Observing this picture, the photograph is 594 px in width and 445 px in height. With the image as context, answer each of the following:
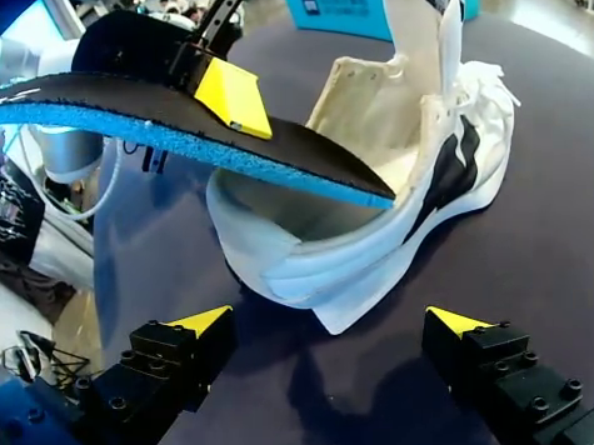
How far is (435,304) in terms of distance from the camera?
157 millimetres

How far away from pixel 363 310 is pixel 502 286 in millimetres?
104

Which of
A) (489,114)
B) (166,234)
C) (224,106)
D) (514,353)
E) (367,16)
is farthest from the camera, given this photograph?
(367,16)

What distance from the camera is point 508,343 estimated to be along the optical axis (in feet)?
0.184

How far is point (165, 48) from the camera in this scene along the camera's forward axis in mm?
124

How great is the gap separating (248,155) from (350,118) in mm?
101

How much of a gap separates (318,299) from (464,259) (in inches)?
4.45

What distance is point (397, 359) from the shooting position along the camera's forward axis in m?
0.149

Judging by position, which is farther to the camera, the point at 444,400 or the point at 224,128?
the point at 444,400

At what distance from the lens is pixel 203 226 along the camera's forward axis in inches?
11.00

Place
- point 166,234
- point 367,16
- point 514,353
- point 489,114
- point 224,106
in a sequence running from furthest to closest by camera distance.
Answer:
point 367,16 → point 166,234 → point 489,114 → point 224,106 → point 514,353

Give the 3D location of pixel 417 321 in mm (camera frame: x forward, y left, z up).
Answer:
(156, -80, -69)

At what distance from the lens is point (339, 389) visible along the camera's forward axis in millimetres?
153

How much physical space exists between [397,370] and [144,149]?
0.573 m

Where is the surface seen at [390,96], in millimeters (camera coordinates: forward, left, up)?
(151, -60, 83)

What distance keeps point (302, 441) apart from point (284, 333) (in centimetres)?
8.8

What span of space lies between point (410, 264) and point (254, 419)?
17.0cm

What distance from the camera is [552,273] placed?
0.409ft

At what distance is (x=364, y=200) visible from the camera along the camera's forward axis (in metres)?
0.101

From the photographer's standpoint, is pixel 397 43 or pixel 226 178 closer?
pixel 226 178

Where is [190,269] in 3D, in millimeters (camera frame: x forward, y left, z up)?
(256, 111, -48)

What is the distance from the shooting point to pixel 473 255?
161mm

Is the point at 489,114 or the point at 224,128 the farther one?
the point at 489,114
